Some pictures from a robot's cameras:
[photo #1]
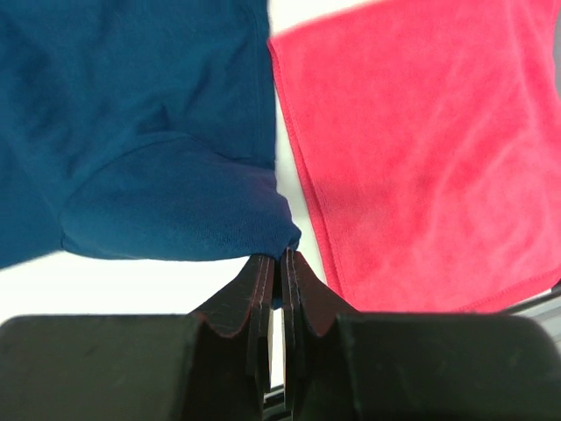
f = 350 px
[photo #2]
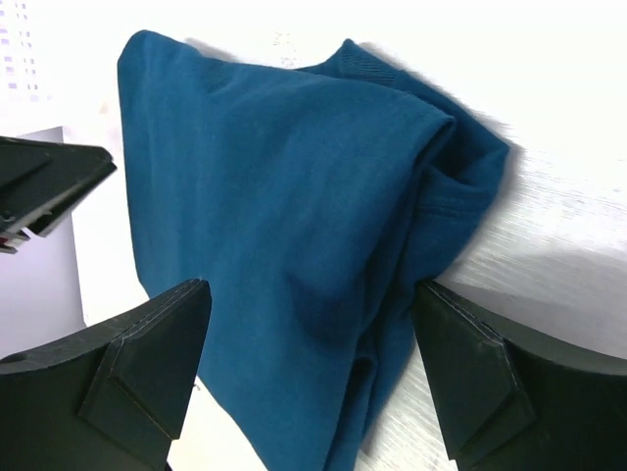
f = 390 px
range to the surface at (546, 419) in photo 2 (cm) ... 6.5
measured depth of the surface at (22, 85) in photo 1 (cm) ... 25.5
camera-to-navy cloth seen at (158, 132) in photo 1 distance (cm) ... 27.8
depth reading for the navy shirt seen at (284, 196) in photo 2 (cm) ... 15.4
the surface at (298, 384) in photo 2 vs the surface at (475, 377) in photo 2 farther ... surface at (298, 384) in photo 2
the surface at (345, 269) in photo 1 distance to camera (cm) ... 31.4
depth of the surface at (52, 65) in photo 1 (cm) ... 26.5
